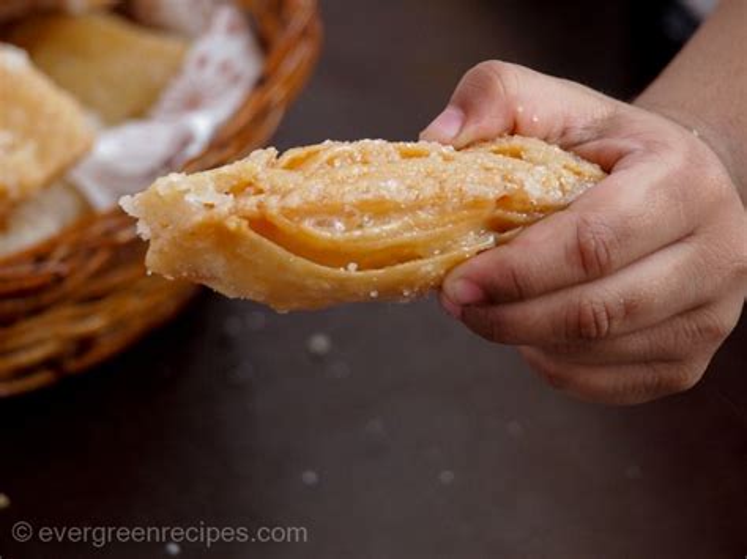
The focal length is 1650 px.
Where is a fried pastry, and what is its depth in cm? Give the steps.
Position in the image: (349, 218)
Opposite edges: (150, 241), (604, 175)
Apparent span = sqrt((604 - 150)**2 + (241 - 175)**2) = 459 px
Actual span ~ 9.7 cm
Depth = focal length * actual span / apparent span = 1650 * 9.7 / 459 = 34.9 cm
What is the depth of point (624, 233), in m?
0.357
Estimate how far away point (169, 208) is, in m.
0.344
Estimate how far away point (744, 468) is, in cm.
41.3
